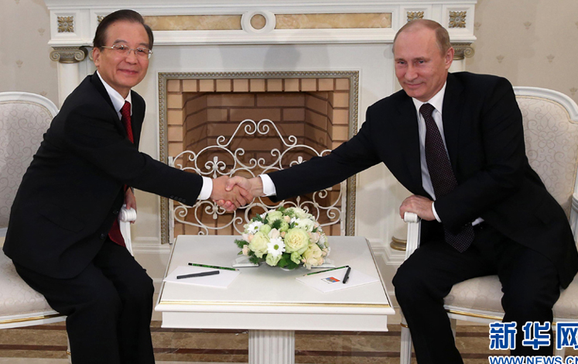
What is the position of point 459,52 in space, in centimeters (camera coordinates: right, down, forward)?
(86, -66, 318)

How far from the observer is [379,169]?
3436 mm

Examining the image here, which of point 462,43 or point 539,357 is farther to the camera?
point 462,43

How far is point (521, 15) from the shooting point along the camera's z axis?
142 inches

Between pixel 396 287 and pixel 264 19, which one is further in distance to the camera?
pixel 264 19

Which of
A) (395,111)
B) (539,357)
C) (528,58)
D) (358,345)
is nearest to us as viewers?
(539,357)

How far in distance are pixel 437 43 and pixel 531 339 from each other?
107 cm

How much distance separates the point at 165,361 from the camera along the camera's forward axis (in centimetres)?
280

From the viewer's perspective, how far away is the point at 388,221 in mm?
3486

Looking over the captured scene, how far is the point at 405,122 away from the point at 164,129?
1.52 meters

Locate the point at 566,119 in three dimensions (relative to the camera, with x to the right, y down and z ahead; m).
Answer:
(1.11, -0.25, 2.53)

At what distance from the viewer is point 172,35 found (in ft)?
10.4

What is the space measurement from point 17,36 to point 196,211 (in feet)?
4.85

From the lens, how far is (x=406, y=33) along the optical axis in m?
2.30

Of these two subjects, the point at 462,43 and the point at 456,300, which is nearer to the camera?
the point at 456,300

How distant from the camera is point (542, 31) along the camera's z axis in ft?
11.9

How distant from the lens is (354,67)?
10.9 feet

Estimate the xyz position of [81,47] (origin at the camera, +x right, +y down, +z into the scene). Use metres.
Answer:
(-1.07, -0.69, 3.20)

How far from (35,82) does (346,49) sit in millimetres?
1878

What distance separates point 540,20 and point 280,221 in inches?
90.4

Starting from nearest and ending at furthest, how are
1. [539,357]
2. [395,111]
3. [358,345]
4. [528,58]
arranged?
1. [539,357]
2. [395,111]
3. [358,345]
4. [528,58]

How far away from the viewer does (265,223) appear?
2247 mm

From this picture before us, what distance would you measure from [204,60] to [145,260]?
1184 mm
